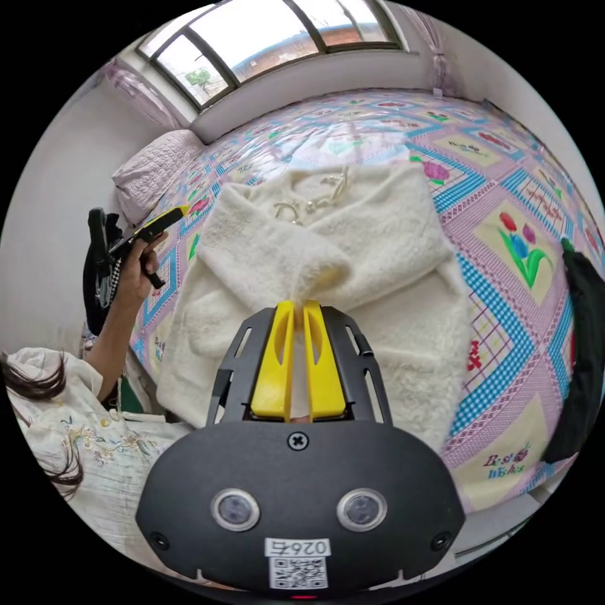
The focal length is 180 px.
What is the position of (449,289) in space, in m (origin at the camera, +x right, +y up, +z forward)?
(0.175, 0.022, 0.171)

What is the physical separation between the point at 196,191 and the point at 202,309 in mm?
785

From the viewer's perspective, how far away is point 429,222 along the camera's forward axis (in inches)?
6.84

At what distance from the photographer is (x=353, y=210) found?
236 mm

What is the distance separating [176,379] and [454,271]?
0.488 meters

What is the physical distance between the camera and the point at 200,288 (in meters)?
0.309

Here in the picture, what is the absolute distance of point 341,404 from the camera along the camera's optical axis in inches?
2.43

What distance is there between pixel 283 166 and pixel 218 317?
0.474 meters

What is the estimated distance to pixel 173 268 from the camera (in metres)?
0.463

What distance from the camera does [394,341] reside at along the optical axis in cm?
18.3

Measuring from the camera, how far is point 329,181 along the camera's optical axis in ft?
1.022

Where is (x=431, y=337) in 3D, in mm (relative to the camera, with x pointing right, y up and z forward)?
(143, -33, 166)

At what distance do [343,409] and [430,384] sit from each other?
0.155 meters

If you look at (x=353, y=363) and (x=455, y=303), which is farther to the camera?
(x=455, y=303)

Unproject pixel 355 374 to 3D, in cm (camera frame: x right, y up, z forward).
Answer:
(2.3, -2.9, 7.2)

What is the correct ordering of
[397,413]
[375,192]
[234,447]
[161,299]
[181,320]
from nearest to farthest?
1. [234,447]
2. [397,413]
3. [375,192]
4. [181,320]
5. [161,299]

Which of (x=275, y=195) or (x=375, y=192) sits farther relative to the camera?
(x=275, y=195)

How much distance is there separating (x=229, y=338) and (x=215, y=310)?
2.24 inches

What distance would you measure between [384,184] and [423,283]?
166mm

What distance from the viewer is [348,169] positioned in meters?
0.286

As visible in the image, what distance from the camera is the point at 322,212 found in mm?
275

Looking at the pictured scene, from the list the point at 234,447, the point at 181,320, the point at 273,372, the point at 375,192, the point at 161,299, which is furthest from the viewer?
the point at 161,299

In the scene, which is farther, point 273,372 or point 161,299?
point 161,299
